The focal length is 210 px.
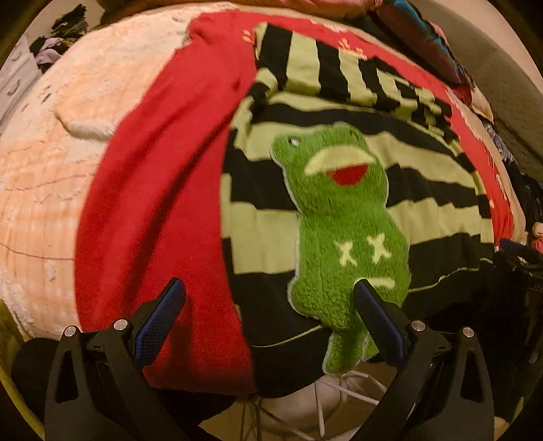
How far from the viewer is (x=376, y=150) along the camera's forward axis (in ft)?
0.605

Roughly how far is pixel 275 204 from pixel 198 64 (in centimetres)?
22.8

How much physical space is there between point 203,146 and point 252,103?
5.8cm

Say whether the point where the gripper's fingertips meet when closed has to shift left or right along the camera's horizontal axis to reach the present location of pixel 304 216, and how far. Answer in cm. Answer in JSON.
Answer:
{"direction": "right", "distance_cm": 2.5}

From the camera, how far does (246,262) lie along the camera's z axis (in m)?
0.119

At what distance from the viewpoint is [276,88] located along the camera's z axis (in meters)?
0.193

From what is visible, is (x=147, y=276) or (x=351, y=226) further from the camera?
(x=351, y=226)

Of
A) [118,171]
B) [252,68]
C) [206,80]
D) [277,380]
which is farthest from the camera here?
[252,68]

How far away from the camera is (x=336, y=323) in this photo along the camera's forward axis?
0.112m

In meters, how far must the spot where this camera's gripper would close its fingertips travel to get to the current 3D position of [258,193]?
0.056

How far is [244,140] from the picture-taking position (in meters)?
0.149

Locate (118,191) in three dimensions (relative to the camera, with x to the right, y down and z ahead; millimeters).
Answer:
(-113, -24, 124)

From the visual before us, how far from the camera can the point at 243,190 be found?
0.442 feet

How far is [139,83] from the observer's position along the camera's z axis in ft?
0.634

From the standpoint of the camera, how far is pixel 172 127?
15.3 cm

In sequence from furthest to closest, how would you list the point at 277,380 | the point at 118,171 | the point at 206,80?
the point at 206,80 > the point at 118,171 > the point at 277,380

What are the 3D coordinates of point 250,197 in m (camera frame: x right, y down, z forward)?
(-0.013, -0.017, 0.135)

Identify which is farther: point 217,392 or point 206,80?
point 206,80

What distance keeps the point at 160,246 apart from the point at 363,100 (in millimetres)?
280

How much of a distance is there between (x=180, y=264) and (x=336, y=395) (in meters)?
0.416

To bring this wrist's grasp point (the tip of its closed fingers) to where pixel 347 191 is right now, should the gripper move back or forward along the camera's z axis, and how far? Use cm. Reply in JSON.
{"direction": "forward", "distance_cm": 2.7}

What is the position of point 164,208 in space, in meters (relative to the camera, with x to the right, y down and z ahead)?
(-0.072, -0.010, 0.130)

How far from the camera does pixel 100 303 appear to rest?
3.98 inches

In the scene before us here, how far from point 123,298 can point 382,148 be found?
263mm

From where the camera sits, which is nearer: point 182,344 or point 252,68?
point 182,344

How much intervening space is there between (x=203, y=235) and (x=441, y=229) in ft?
0.734

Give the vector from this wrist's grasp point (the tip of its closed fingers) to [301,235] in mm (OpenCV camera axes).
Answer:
(21, -27, 8)
